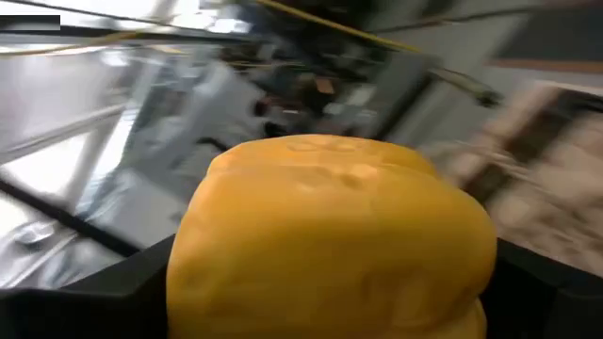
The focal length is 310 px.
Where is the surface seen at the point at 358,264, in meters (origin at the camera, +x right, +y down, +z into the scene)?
(0.012, 0.018, 0.060)

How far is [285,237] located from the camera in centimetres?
6.0

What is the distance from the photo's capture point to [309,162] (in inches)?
3.04

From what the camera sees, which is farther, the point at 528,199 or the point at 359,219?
the point at 528,199

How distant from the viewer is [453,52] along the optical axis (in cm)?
243.0

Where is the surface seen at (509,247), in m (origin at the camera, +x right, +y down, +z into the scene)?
(0.052, 0.019, 0.075)

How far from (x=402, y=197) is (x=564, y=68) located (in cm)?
196.3

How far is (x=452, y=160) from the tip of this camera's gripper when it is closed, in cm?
68.1

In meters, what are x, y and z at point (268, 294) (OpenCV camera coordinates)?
(-0.006, 0.024, 0.060)

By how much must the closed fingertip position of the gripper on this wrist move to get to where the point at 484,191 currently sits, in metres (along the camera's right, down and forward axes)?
(0.343, 0.021, 0.467)

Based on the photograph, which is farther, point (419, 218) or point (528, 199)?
point (528, 199)

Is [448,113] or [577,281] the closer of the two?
[577,281]

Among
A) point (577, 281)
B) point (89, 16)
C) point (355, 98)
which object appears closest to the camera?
point (577, 281)

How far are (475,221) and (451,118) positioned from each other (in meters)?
2.24

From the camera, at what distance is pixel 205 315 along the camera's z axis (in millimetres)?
61

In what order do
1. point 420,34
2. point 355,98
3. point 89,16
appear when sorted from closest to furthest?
point 355,98 → point 89,16 → point 420,34

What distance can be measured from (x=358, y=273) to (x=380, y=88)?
963mm

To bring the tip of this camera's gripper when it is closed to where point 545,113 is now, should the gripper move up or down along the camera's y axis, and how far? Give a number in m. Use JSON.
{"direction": "up", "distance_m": 0.120}

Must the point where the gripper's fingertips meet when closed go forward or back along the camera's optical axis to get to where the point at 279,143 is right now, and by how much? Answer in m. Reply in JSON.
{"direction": "back", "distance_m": 0.022}

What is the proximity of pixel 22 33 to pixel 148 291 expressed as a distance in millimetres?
1844

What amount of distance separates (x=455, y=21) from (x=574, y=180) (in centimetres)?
279.1

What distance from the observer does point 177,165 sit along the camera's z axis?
431.3cm

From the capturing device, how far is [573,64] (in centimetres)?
144.3

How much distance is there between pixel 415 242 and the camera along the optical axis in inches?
2.40

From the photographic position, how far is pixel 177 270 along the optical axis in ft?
0.20

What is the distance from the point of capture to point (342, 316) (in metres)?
0.06

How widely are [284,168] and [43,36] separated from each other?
1.91 m
